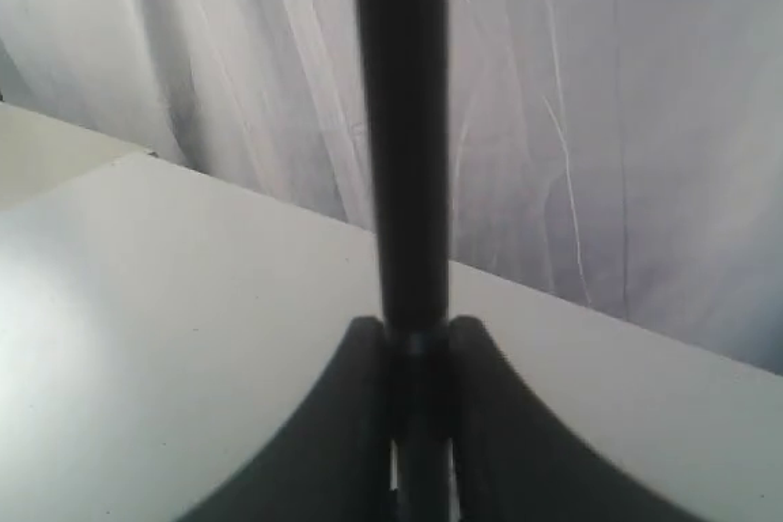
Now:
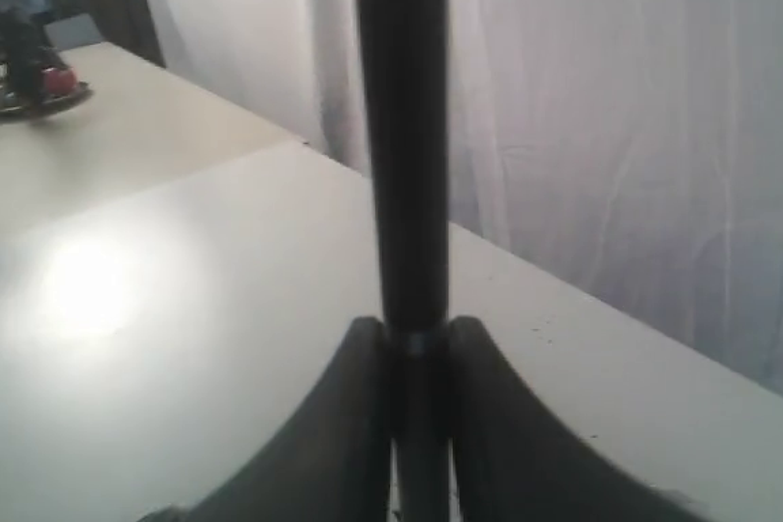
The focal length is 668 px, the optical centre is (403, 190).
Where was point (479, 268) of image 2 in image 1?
[337, 250]
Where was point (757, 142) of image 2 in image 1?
[580, 78]
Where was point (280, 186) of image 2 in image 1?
[123, 200]
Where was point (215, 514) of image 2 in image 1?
on the gripper
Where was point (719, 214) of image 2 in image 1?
[558, 157]
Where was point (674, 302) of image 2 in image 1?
[532, 254]
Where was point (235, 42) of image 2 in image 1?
[69, 57]
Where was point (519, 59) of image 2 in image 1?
[352, 30]
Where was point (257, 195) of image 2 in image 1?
[97, 212]
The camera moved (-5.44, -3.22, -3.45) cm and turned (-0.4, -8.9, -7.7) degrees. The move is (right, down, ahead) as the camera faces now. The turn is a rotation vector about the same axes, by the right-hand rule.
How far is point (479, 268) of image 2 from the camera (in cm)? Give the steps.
Match in image 1: (337, 250)
Lens distortion: small
With the camera's turn undone = (337, 250) rotated by (0.4, 8.9, 7.7) degrees = (434, 243)
Parallax in x = 434 − 479 = -45 px
Pixels from centre = 434 − 403 = 31 px
Depth = (focal length × move right − pixels from centre × move ahead) ÷ parallax = (668 × (-5.44) − 31 × (-3.45)) ÷ (-45) = (-3633.92 − (-106.95)) ÷ (-45) = -3526.97 ÷ (-45) = 78.4 cm
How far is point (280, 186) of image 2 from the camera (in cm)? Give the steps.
Match in image 1: (123, 200)
Lens distortion: small
With the camera's turn undone = (123, 200) rotated by (0.4, 8.9, 7.7) degrees = (240, 166)
Parallax in x = 240 − 280 = -40 px
Pixels from centre = 240 − 403 = -163 px
Depth = (focal length × move right − pixels from centre × move ahead) ÷ parallax = (668 × (-5.44) − (-163) × (-3.45)) ÷ (-40) = (-3633.92 − 562.35) ÷ (-40) = -4196.27 ÷ (-40) = 104.9 cm
